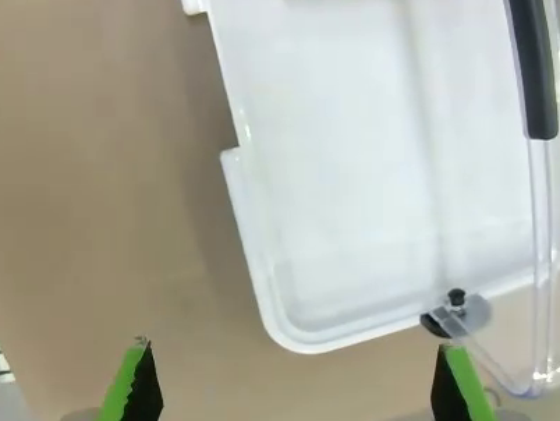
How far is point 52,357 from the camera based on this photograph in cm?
40.6

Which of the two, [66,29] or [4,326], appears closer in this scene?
[66,29]

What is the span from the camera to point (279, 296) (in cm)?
40.0

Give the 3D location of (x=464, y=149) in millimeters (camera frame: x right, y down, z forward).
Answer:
(153, -51, 399)

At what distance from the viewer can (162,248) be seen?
395 mm

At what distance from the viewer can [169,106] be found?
365 mm

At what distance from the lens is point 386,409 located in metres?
0.478

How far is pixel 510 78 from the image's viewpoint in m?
0.388

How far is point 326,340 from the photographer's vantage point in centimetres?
41.2

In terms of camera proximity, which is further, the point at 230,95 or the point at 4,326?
the point at 4,326

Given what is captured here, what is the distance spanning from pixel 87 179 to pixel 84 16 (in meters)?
0.125

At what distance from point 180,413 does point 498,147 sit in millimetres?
373

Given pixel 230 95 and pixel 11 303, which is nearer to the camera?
pixel 230 95

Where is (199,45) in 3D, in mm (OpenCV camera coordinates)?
(-59, -122, 356)

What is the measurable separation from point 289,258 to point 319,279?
33 millimetres

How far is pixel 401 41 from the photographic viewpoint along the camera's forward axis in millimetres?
367

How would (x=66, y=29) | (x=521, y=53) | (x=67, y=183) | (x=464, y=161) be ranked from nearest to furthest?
(x=521, y=53), (x=66, y=29), (x=67, y=183), (x=464, y=161)

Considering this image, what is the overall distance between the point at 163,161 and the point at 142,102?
47 millimetres

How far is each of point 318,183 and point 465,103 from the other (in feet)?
0.456

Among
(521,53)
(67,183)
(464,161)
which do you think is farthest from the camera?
(464,161)

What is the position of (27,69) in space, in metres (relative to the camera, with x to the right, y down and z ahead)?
(-0.191, -0.108, 0.340)

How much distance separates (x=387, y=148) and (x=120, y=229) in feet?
0.722

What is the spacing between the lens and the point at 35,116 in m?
0.351
